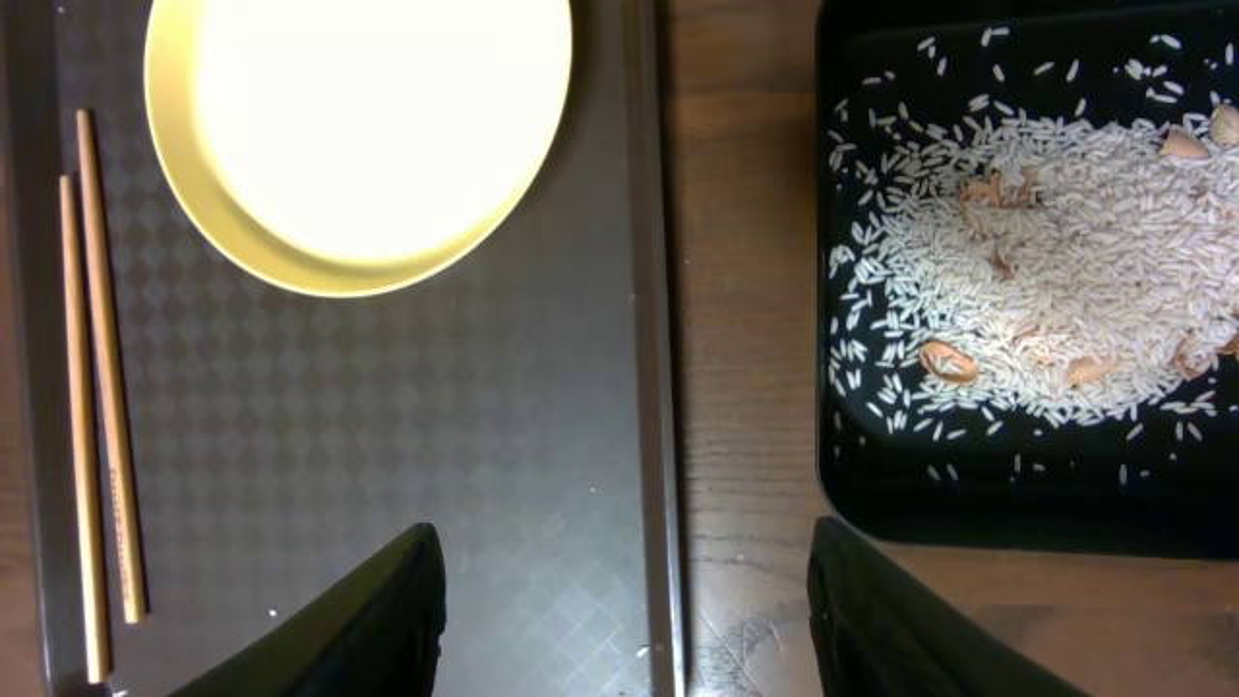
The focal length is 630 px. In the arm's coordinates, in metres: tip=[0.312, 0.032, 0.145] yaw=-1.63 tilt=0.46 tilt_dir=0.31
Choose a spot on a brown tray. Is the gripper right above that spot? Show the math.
Brown tray: at (388, 483)
Spot straight below the gripper: (686, 435)
Offset right in the image: about -0.128 m
Offset up in the image: about -0.025 m
Image right, in the arm's axes = (cos(yaw), sin(yaw)) = (cos(-1.63), sin(-1.63)) = (-0.059, -0.998)
Image up, in the arm's axes = (-sin(yaw), cos(yaw)) = (0.998, -0.059)
Move = offset right * image right + offset up * image up = -0.128 * (-0.059, -0.998) + (-0.025) * (0.998, -0.059) = (-0.017, 0.129) m
Target = tip + move = (0.312, 0.032) + (-0.017, 0.129) = (0.295, 0.161) m
Length of the move = sqrt((-0.017)^2 + 0.129^2) = 0.130 m
Lined up (within 0.02 m)? 0.130 >= 0.02, so no
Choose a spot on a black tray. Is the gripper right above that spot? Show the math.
Black tray: at (835, 388)
Spot straight below the gripper: (686, 435)
Offset right in the image: about 0.055 m
Offset up in the image: about 0.019 m
Image right, in the arm's axes = (cos(yaw), sin(yaw)) = (cos(-1.63), sin(-1.63)) = (-0.059, -0.998)
Image up, in the arm's axes = (-sin(yaw), cos(yaw)) = (0.998, -0.059)
Move = offset right * image right + offset up * image up = 0.055 * (-0.059, -0.998) + 0.019 * (0.998, -0.059) = (0.016, -0.056) m
Target = tip + move = (0.312, 0.032) + (0.016, -0.056) = (0.328, -0.024) m
Length of the move = sqrt(0.016^2 + (-0.056)^2) = 0.058 m
Lined up (within 0.02 m)? 0.058 >= 0.02, so no
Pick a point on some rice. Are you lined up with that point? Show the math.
Rice: at (1048, 231)
Spot straight below the gripper: (686, 435)
Offset right in the image: about 0.124 m
Offset up in the image: about 0.075 m
Image right, in the arm's axes = (cos(yaw), sin(yaw)) = (cos(-1.63), sin(-1.63)) = (-0.059, -0.998)
Image up, in the arm's axes = (-sin(yaw), cos(yaw)) = (0.998, -0.059)
Move = offset right * image right + offset up * image up = 0.124 * (-0.059, -0.998) + 0.075 * (0.998, -0.059) = (0.068, -0.128) m
Target = tip + move = (0.312, 0.032) + (0.068, -0.128) = (0.380, -0.096) m
Length of the move = sqrt(0.068^2 + (-0.128)^2) = 0.145 m
Lined up (within 0.02 m)? 0.145 >= 0.02, so no
